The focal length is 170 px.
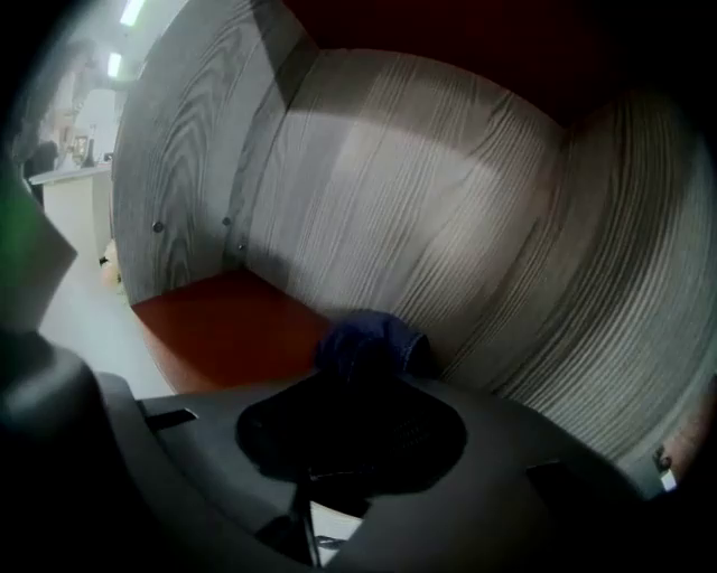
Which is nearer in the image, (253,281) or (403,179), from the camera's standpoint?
(403,179)

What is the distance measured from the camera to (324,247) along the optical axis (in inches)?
5.78

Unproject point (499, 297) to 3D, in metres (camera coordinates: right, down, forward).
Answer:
(0.108, 0.011, 0.108)

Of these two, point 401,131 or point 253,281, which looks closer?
point 401,131

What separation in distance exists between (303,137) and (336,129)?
33mm

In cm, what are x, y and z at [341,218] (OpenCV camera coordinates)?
(-1.5, -5.3, 13.5)

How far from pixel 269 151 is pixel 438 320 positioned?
227 millimetres

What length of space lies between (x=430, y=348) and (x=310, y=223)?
15.8 centimetres

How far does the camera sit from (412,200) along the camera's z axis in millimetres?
115

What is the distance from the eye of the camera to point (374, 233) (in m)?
0.131

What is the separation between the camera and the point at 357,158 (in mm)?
116

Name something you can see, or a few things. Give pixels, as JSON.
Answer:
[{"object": "bunched dark blue cloth", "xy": [370, 341]}]

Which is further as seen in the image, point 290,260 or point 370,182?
point 290,260

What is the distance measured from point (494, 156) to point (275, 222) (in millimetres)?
198

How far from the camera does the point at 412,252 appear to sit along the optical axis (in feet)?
0.414

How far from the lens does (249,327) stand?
129mm

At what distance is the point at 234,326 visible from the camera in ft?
0.409

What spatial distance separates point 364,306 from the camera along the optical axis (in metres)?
0.152
